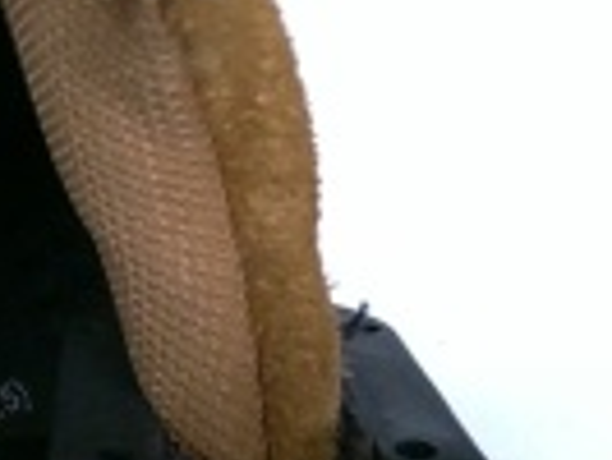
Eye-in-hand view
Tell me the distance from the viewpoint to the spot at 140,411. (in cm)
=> 8.5 centimeters
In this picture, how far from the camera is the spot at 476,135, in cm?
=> 22.6 centimeters
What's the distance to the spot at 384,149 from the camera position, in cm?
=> 22.1 centimeters
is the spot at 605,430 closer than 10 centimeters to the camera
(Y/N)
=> N
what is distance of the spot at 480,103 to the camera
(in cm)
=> 22.5 centimeters
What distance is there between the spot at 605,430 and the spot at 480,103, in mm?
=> 81 millimeters
